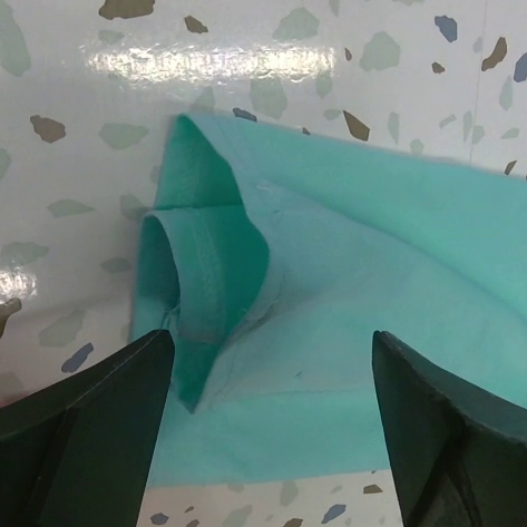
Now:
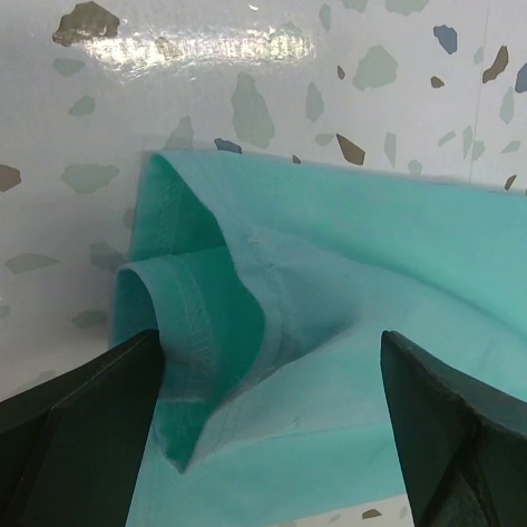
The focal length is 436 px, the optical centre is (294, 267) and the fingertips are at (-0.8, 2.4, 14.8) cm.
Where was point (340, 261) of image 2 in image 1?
[343, 221]
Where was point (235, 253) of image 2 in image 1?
[245, 196]
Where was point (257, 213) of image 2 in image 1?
[268, 173]
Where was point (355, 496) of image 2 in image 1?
[356, 463]
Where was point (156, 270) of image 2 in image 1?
[176, 218]
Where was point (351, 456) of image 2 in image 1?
[352, 423]
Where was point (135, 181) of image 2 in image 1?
[162, 141]
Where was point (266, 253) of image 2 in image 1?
[274, 200]
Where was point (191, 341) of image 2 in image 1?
[203, 282]
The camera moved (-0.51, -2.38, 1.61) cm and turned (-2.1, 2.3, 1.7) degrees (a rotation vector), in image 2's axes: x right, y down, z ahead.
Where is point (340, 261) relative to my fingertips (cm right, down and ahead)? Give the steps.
Same point in image 1: (343, 221)
Lens distortion: small
Corrected for the turn = (343, 221) rotated by (2.1, -2.3, -1.7) degrees = (324, 204)
Parallax in y = 204 − 261 = -57 px
Pixels from centre = 204 − 267 = -63 px
Depth = (focal length × move down − pixels from centre × move ahead) ÷ parallax = (436 × (-2.38) − (-63) × 1.61) ÷ (-57) = (-1037.68 − (-101.43)) ÷ (-57) = -936.25 ÷ (-57) = 16.4 cm
Right of the camera = (x − centre x) × depth ÷ focal length = (340 − 294) × 16.4 ÷ 436 = 1.7 cm
Down from the camera = (y − centre y) × depth ÷ focal length = (261 − 267) × 16.4 ÷ 436 = -0.2 cm
From the fingertips = (right, down, depth) − fingertips = (1.7, -0.2, 16.4) − (-0.8, 2.4, 14.8) = (2.5, -2.6, 1.6) cm
Would the fingertips close on that exact spot? no
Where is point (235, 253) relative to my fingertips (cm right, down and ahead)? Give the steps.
Same point in image 1: (245, 196)
Lens distortion: small
Corrected for the turn = (245, 196) rotated by (2.1, -2.3, -1.7) degrees = (224, 181)
Parallax in y = 181 − 253 = -72 px
Pixels from centre = 181 − 267 = -86 px
Depth = (focal length × move down − pixels from centre × move ahead) ÷ parallax = (436 × (-2.38) − (-86) × 1.61) ÷ (-72) = (-1037.68 − (-138.46)) ÷ (-72) = -899.22 ÷ (-72) = 12.5 cm
Right of the camera = (x − centre x) × depth ÷ focal length = (235 − 294) × 12.5 ÷ 436 = -1.7 cm
Down from the camera = (y − centre y) × depth ÷ focal length = (253 − 267) × 12.5 ÷ 436 = -0.4 cm
From the fingertips = (right, down, depth) − fingertips = (-1.7, -0.4, 12.5) − (-0.8, 2.4, 14.8) = (-0.9, -2.8, -2.3) cm
Would the fingertips close on that exact spot? no
